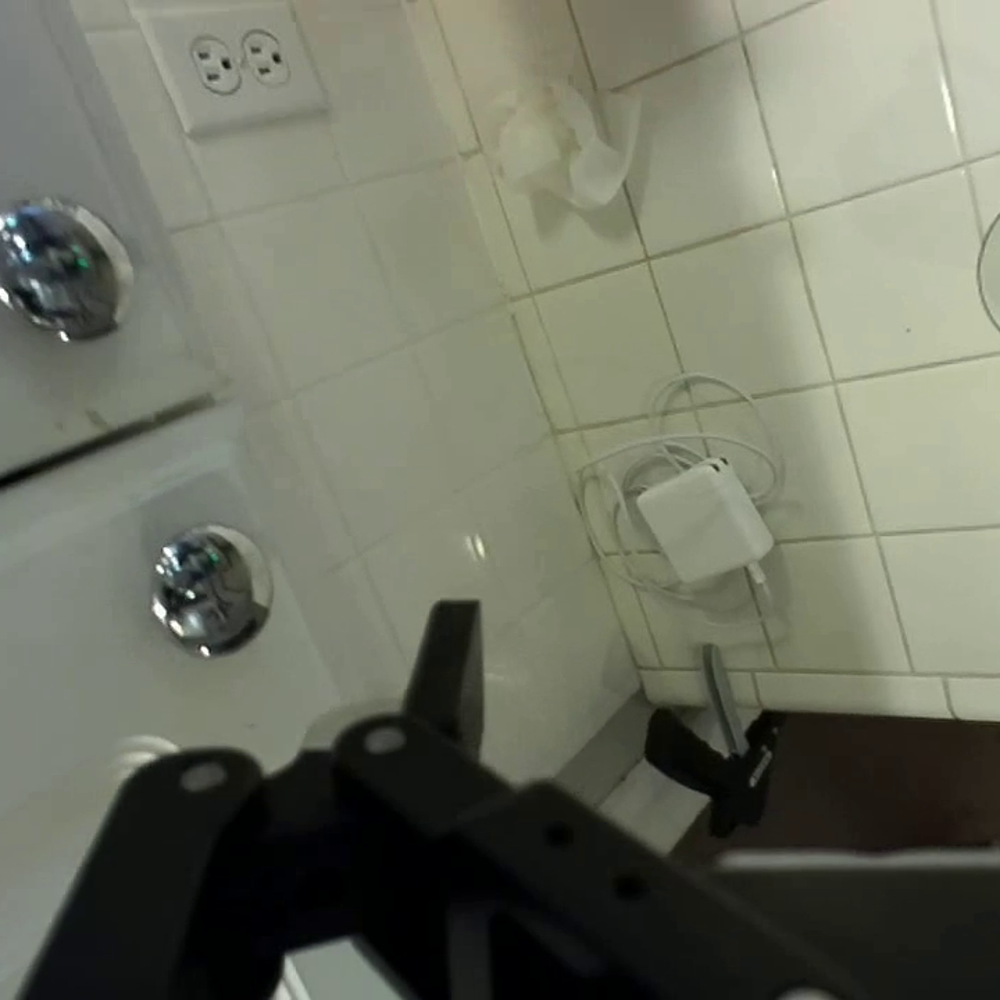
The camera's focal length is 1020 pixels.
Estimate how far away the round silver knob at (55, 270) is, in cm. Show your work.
Physical span: about 2.8 cm
Edge pixels: (29, 320), (88, 211)
Span in the image = sqrt((88 - 29)^2 + (320 - 211)^2) = 124 px
Depth = focal length * physical span / span in the image = 1020 * 2.8 / 124 = 23.0 cm
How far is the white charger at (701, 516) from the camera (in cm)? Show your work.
Physical span: about 8.1 cm
Edge pixels: (678, 474), (731, 570)
Span in the image = sqrt((731 - 678)^2 + (570 - 474)^2) = 110 px
Depth = focal length * physical span / span in the image = 1020 * 8.1 / 110 = 75.1 cm
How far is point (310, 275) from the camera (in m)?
0.66
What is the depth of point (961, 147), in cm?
56.7
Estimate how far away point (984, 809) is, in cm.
177.8
